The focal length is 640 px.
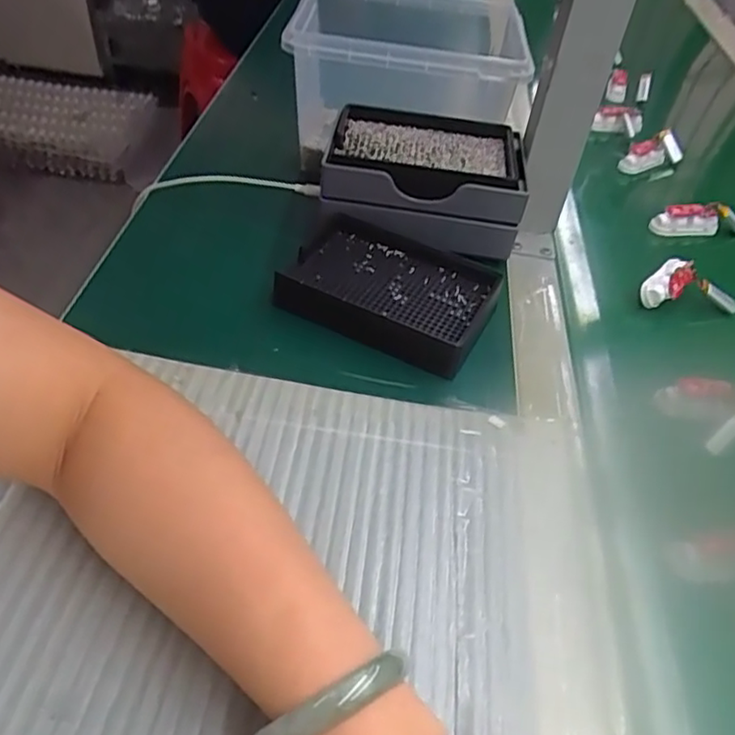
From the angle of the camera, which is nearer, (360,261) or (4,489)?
(4,489)

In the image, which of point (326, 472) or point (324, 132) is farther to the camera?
point (324, 132)

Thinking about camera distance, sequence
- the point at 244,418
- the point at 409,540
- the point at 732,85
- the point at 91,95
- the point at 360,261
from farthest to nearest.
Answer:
the point at 732,85 → the point at 91,95 → the point at 360,261 → the point at 244,418 → the point at 409,540

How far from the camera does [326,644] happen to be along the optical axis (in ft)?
0.761

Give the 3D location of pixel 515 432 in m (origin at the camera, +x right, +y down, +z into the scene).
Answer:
(0.089, 0.039, 0.389)

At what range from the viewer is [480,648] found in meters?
0.293

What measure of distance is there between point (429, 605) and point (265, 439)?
0.130 m

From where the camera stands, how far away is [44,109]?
6.706ft

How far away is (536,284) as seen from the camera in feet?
1.602

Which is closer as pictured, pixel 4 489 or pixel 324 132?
pixel 4 489

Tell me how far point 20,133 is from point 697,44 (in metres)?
2.099

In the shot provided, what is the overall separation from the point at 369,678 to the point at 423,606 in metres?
0.088

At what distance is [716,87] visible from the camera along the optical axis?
243.7cm

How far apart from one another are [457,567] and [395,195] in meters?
0.272

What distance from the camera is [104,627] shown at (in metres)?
0.277

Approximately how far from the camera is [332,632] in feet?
0.773

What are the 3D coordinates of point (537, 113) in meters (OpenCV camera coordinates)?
(0.129, -0.193, 0.489)

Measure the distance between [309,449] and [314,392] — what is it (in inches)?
1.65

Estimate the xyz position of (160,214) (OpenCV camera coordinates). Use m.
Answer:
(-0.182, -0.134, 0.565)

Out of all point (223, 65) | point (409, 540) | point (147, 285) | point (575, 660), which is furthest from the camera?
point (223, 65)

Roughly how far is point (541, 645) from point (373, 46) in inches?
16.74

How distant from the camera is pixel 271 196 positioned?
523 millimetres

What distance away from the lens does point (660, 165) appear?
0.654 metres
